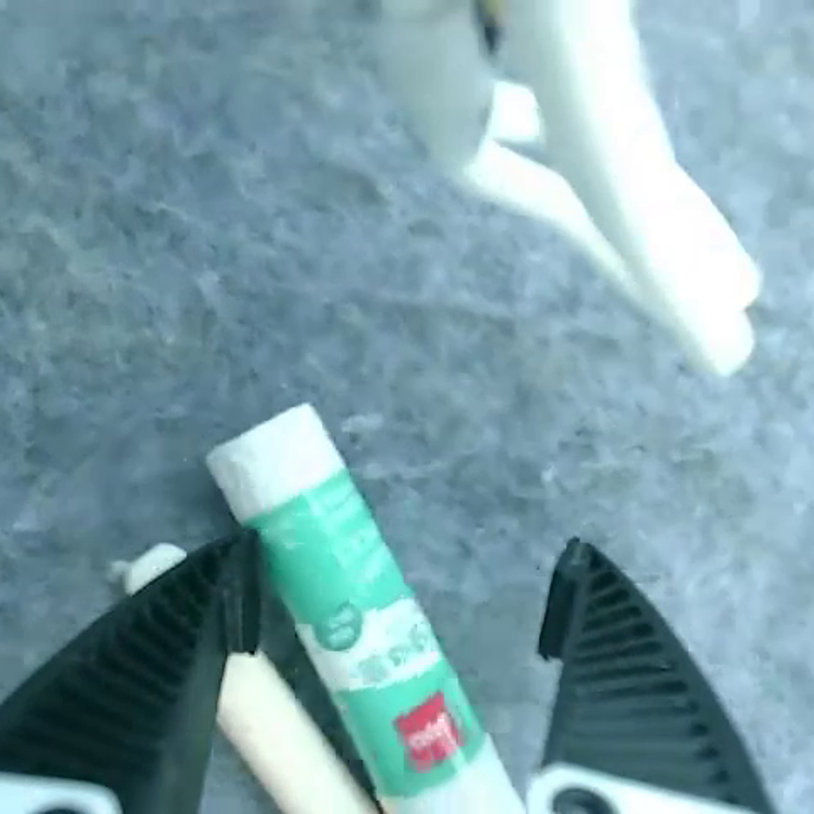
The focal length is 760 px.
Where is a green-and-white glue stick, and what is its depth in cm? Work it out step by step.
Location: (424, 747)
Opposite edges: (312, 660), (417, 605)
Apparent size = sqrt((417 - 312)**2 + (660 - 605)**2) = 119 px
Physical size ~ 1.8 cm
Distance = focal length * physical size / apparent size = 760 * 1.8 / 119 = 11.5 cm
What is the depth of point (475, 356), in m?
0.126
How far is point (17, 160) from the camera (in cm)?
12.8
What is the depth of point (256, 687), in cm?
12.0
